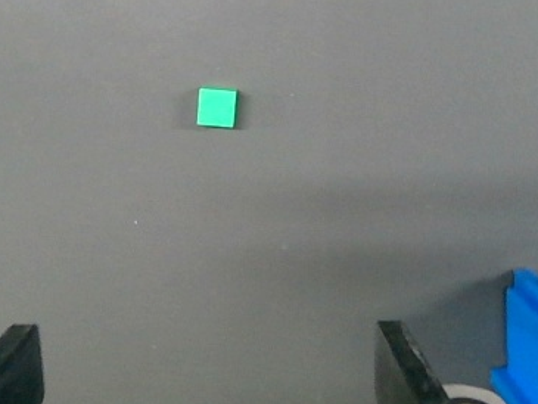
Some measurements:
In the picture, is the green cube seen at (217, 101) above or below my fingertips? The green cube seen at (217, 101) appears above the fingertips in the picture.
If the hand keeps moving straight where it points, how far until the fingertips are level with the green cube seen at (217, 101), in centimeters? The green cube seen at (217, 101) is 39.4cm ahead.
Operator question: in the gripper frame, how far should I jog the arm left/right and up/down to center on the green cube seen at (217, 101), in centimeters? Shift 1.8cm to the left and 7.0cm up.
